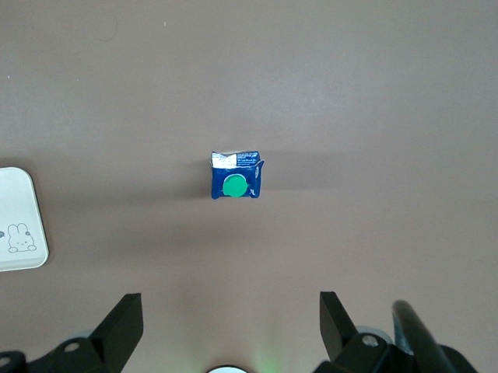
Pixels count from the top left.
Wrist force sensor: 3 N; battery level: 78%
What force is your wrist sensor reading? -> 3 N
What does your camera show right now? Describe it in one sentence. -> A small blue packet with a green circle sits on a plain grey-beige surface, with a white item bearing a bunny drawing at the left edge and black gripper fingers at the bottom.
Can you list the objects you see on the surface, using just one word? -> Packages
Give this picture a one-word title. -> Tabletop
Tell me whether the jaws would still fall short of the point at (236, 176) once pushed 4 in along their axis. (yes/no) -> Yes
